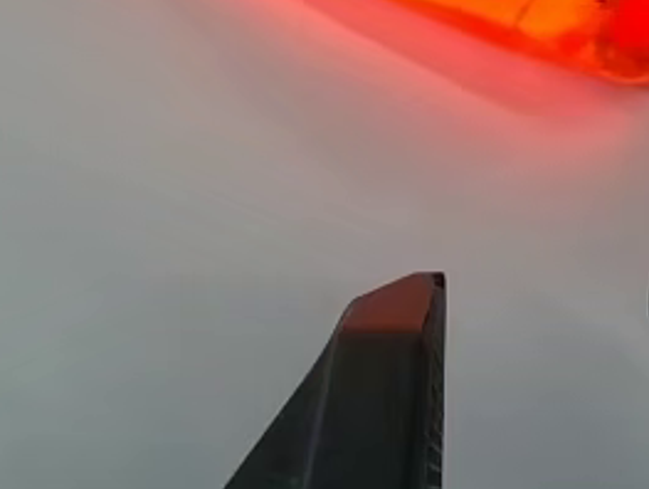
> Give me the depth of pixel (420,35).
approximately 18.1 centimeters
> What's the depth of pixel (119,401) in this frame?
approximately 12.6 centimeters
> Does pixel (425,208) appear closer to the camera than pixel (351,423) in this picture?
nope
> Please verify whether the lens is less than 8 centimeters from pixel (610,38).
nope
> distance camera pixel (361,342)
approximately 7.6 centimeters
> Estimate the distance between the camera and pixel (317,485).
approximately 6.6 centimeters
> Pixel (361,342) and pixel (317,485): distance?
approximately 1.4 centimeters
